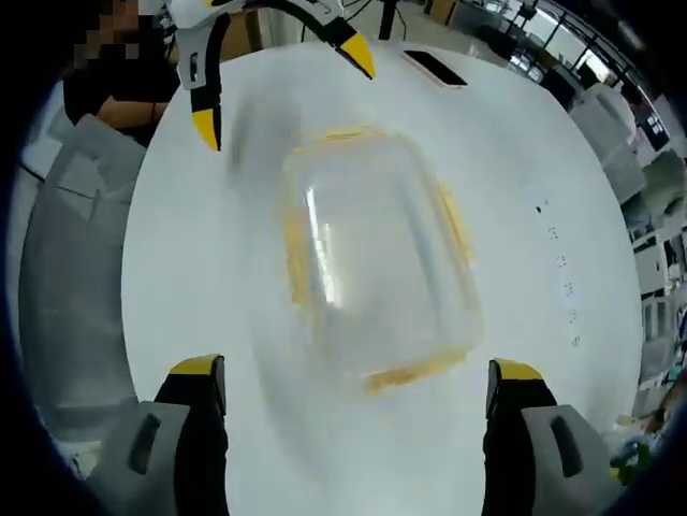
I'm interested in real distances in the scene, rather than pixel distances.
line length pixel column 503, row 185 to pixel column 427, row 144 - 12.0 centimeters
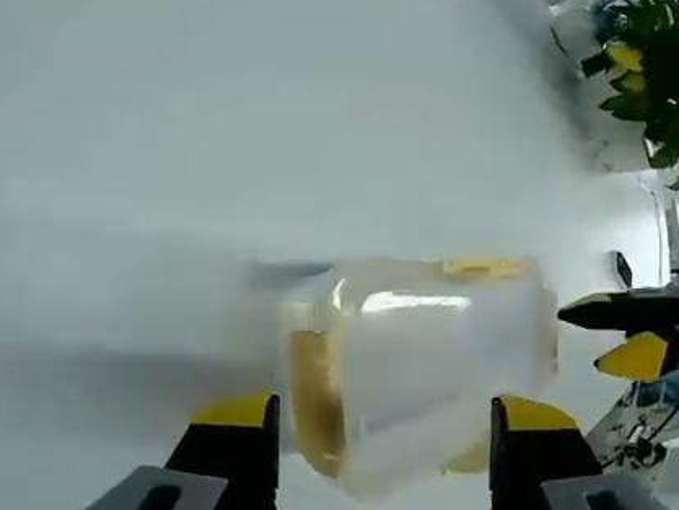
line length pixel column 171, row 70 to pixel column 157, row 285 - 12.2 centimeters
